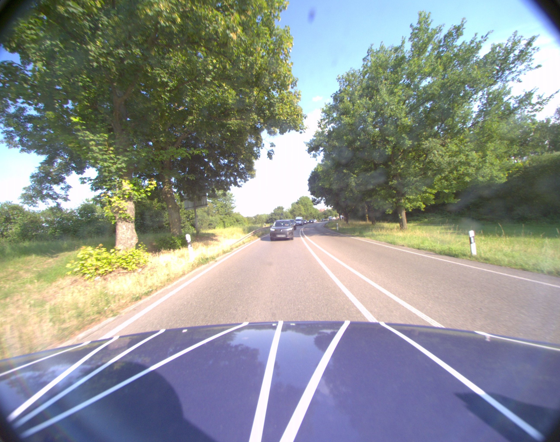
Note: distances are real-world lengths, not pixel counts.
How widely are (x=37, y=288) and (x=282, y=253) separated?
8283 millimetres

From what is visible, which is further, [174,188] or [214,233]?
[214,233]

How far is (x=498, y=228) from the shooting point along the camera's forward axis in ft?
67.4

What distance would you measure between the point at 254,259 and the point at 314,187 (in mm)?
30237

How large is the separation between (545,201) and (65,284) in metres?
39.8

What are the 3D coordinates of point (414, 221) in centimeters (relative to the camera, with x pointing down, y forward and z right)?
(-38, 3855, 2620)

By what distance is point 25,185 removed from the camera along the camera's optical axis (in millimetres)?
8554

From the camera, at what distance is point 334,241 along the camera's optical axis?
1436 centimetres

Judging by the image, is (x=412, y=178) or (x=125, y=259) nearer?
(x=125, y=259)

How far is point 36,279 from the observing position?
5567mm

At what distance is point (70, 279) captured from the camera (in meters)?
4.98

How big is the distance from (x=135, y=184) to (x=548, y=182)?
38.6 meters

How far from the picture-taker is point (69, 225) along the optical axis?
15.9 metres

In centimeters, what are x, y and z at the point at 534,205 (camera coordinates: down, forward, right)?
(-225, 2503, 3224)

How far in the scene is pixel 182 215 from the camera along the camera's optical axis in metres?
25.7

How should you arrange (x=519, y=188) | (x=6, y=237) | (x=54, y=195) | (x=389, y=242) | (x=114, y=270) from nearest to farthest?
(x=114, y=270) → (x=54, y=195) → (x=389, y=242) → (x=6, y=237) → (x=519, y=188)

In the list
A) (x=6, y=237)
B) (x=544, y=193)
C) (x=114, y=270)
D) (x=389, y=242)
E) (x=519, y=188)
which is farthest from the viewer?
(x=519, y=188)

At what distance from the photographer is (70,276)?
6.01 m

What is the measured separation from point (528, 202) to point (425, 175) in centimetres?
2052

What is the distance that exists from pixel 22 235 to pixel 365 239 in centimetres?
2583

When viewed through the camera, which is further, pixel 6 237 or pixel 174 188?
pixel 6 237

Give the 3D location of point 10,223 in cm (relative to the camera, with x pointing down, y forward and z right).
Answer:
(4, 1531, -2108)

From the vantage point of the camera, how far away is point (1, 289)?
532 cm
